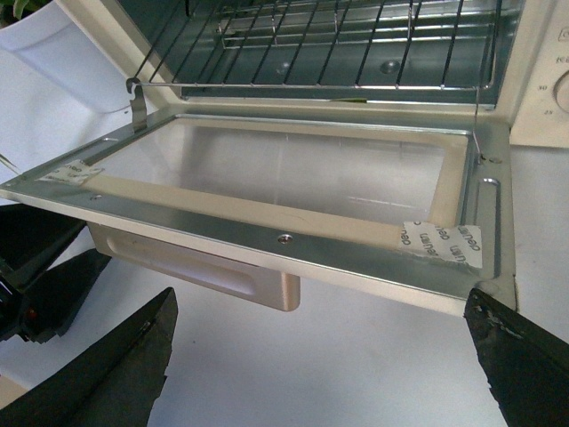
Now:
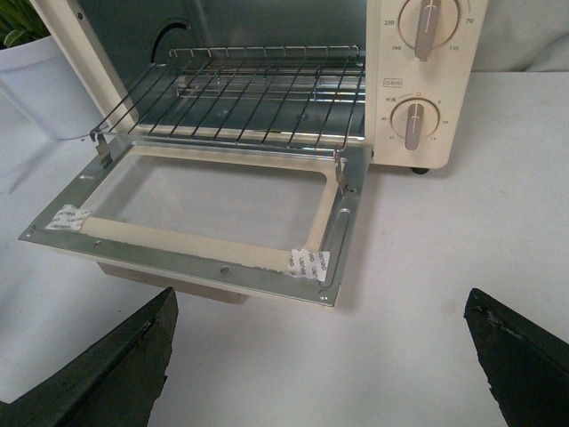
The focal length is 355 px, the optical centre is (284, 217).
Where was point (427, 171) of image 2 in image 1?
out of view
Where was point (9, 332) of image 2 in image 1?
hidden
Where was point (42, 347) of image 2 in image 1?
hidden
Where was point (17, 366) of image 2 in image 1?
hidden
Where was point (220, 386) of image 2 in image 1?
out of view
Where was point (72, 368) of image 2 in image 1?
on the gripper
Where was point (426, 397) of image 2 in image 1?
out of view
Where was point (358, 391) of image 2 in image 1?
out of view
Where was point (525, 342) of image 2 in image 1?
on the gripper
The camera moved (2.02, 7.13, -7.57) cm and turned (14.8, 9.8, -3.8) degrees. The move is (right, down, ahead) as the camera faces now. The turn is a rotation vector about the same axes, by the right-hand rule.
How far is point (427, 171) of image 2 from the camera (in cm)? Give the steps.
Match in image 1: out of view, so can't triangulate
Depth by eye ≈ 34.3 cm
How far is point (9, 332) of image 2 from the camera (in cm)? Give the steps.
Match in image 1: hidden, so can't triangulate
Depth by eye ≈ 29.9 cm
